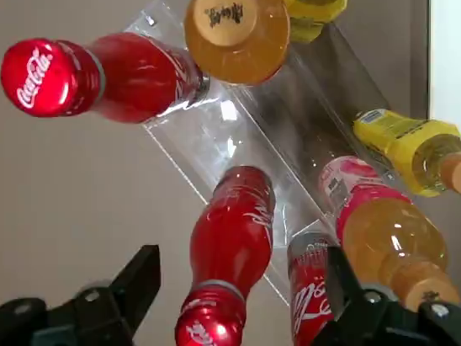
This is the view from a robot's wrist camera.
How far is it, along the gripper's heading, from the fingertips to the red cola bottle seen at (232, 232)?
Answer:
0.027m.
